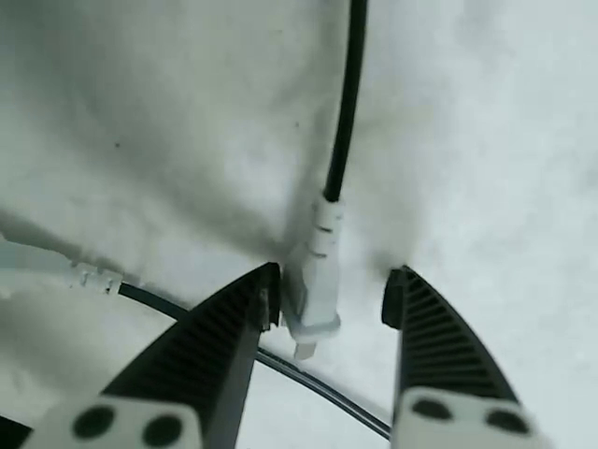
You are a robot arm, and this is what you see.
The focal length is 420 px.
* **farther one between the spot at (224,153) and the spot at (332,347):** spot at (332,347)
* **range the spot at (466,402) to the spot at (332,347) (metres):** 0.08
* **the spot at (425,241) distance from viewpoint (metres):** 0.12
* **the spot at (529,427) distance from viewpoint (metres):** 0.07
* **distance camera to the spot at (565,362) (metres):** 0.14
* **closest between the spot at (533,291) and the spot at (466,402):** spot at (466,402)
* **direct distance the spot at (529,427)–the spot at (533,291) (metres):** 0.06
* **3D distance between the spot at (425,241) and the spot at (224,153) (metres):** 0.06
